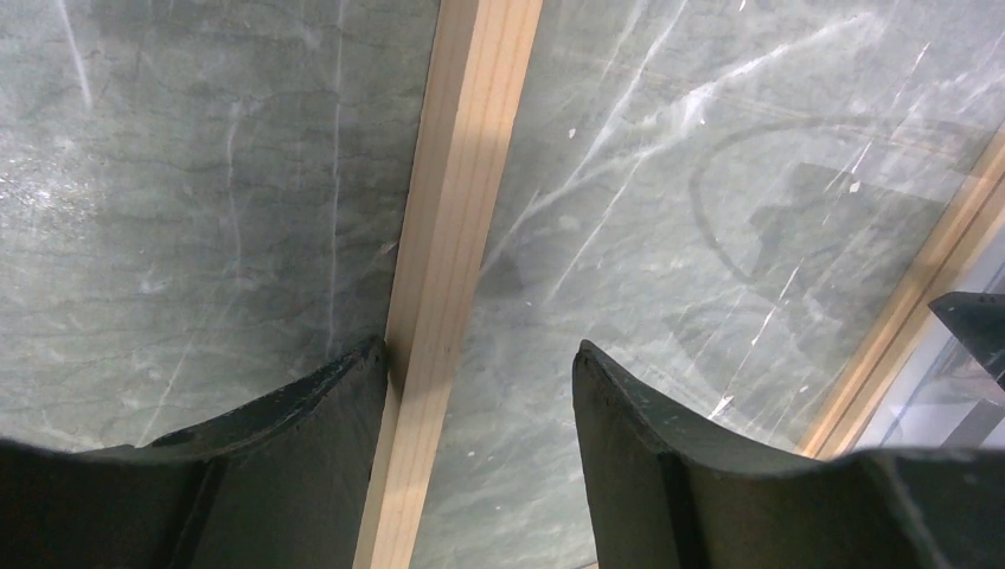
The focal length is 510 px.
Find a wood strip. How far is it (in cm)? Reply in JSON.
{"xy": [486, 29], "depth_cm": 11.2}
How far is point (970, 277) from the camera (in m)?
0.343
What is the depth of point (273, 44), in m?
0.105
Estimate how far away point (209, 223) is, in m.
0.117
